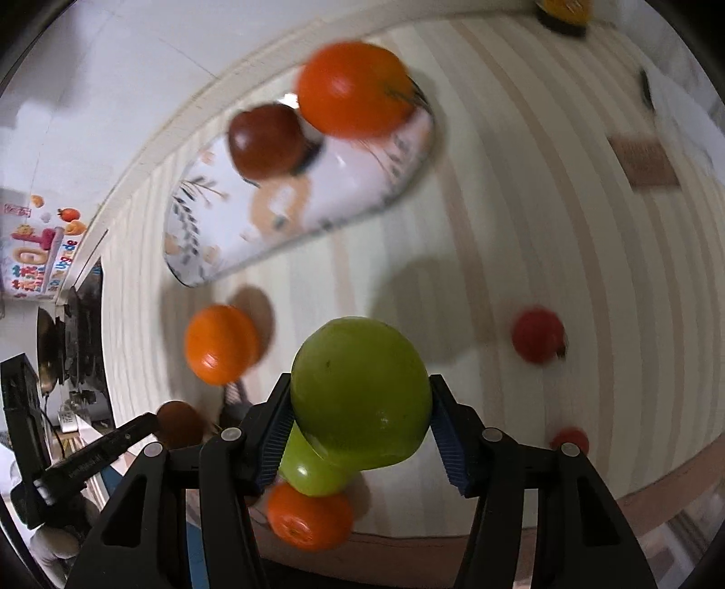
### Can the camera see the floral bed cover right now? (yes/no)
No.

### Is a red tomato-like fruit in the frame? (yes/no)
Yes.

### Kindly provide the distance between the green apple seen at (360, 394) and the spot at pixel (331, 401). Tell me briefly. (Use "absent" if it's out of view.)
Around 1.1 centimeters, point to point.

